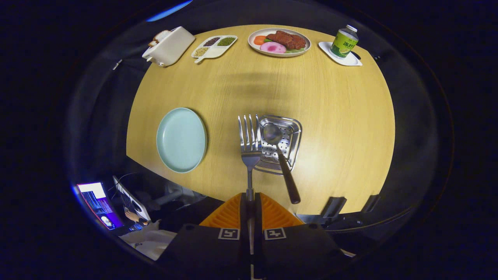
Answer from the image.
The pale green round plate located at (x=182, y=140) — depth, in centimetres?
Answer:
34.4 cm from the camera.
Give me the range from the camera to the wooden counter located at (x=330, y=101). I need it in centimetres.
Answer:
The depth is 26.5 cm.
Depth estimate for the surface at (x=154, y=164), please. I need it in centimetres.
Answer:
The camera is 38.3 cm from the surface at (x=154, y=164).
